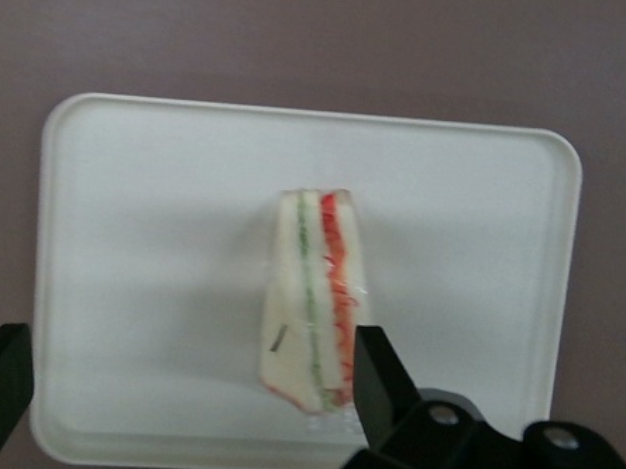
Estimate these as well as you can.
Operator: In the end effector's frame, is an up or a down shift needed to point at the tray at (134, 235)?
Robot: down
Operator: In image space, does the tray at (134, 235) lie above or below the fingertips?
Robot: above
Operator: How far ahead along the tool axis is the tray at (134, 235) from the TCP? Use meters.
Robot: 0.217
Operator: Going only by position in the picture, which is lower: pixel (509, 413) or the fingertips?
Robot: pixel (509, 413)
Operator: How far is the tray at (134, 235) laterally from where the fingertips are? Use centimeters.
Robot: left by 5.9
